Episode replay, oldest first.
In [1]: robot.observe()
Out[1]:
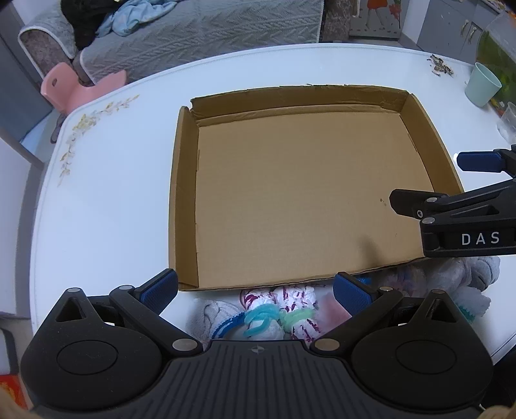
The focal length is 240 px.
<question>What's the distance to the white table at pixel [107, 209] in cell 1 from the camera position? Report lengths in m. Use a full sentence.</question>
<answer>In camera coordinates, the white table at pixel [107, 209] in cell 1 has a depth of 0.291 m.</answer>
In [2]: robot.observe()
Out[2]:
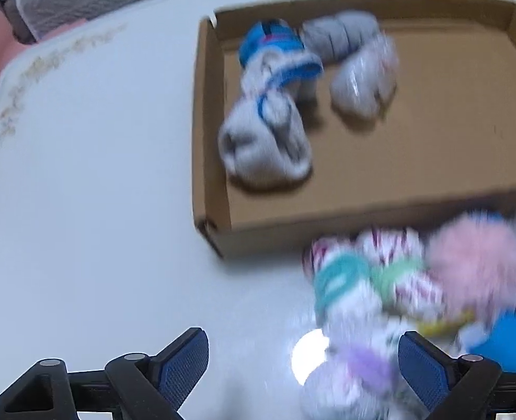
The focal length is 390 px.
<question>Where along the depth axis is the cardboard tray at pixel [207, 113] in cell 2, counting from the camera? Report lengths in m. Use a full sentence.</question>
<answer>From where the picture was taken, the cardboard tray at pixel [207, 113] in cell 2 is about 0.264 m away.</answer>
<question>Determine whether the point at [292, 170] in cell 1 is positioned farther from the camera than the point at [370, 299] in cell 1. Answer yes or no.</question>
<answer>Yes.</answer>
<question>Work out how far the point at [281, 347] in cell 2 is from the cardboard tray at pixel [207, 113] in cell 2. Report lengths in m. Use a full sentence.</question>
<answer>Measured point to point, the point at [281, 347] in cell 2 and the cardboard tray at pixel [207, 113] in cell 2 are 0.160 m apart.</answer>
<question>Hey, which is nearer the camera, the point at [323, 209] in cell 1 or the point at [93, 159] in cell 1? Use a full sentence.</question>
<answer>Measured from the camera, the closer of the point at [323, 209] in cell 1 and the point at [93, 159] in cell 1 is the point at [323, 209] in cell 1.</answer>
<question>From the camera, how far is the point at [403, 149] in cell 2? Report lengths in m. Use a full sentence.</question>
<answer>Seen from the camera, the point at [403, 149] in cell 2 lies at a depth of 0.263 m.</answer>
